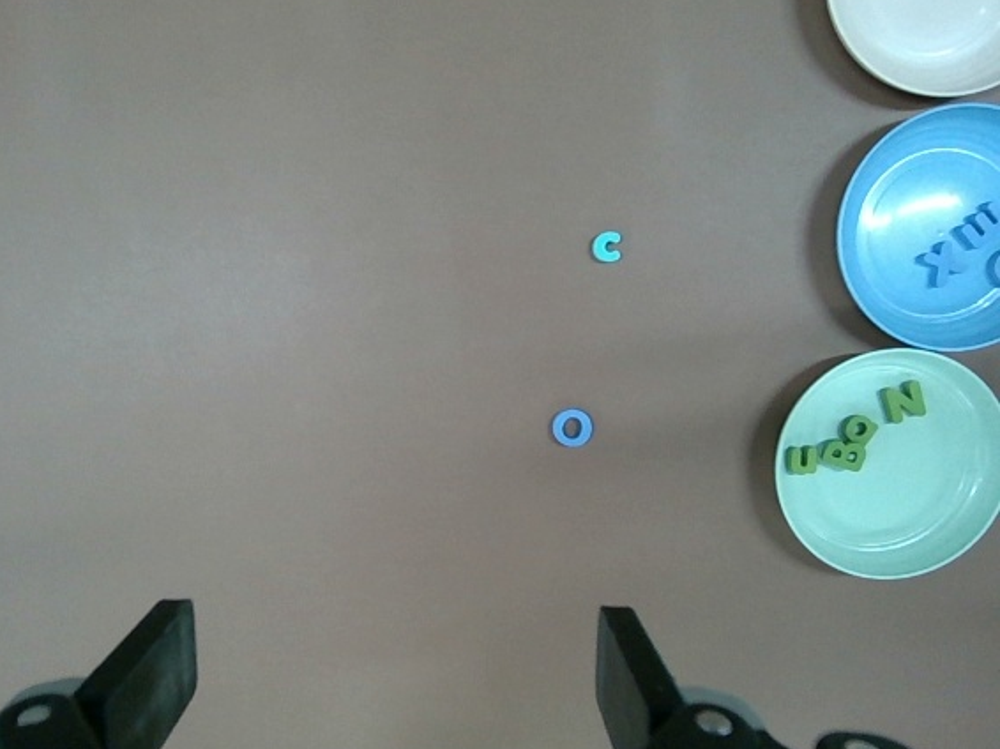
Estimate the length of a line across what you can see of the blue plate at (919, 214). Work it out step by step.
Actual size ≈ 18.8 cm
Opposite edges: (918, 115), (918, 347)
Size in the image = 347 - 115 = 232 px
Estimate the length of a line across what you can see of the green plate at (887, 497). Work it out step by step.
Actual size ≈ 19.8 cm
Opposite edges: (887, 350), (887, 578)
Size in the image = 578 - 350 = 228 px
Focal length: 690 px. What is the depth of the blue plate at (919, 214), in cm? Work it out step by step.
Depth = focal length × actual size / size in the image = 690 × 18.8 / 232 = 55.9 cm
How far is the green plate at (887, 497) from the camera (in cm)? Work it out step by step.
Depth = focal length × actual size / size in the image = 690 × 19.8 / 228 = 59.9 cm
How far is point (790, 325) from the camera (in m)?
0.58
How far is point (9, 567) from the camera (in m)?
0.62
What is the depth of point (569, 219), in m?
0.58
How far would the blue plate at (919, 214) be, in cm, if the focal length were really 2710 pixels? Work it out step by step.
Depth = focal length × actual size / size in the image = 2710 × 18.8 / 232 = 219.6 cm
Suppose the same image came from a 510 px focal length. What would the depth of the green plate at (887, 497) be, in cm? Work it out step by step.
Depth = focal length × actual size / size in the image = 510 × 19.8 / 228 = 44.3 cm
